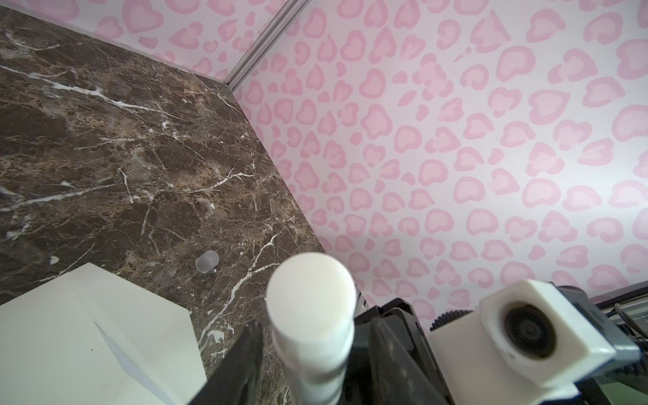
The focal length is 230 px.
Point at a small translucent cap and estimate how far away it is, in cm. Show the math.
Pixel: (208, 261)
Opposite edges: (197, 269), (217, 254)
Size in the image = √((217 − 197)² + (269 − 254)²) = 25 px
True size ≈ 3.7 cm
Distance from the camera = focal length × true size ÷ size in the image = 230 × 3.7 ÷ 25 = 34.0 cm
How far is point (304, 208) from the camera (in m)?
0.762
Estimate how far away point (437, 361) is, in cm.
14.7
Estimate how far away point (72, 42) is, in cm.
36.5
